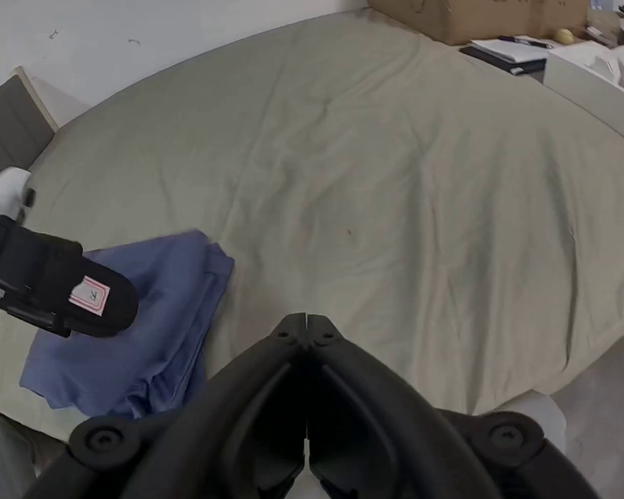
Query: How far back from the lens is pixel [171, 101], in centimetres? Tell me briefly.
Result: The z-distance from the camera to pixel [171, 101] is 61.9 centimetres.
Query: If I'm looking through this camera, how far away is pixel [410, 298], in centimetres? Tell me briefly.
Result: In camera coordinates, pixel [410, 298] has a depth of 22.7 centimetres.
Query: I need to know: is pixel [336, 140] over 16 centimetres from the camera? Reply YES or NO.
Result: YES
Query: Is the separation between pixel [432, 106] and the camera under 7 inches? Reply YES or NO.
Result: NO
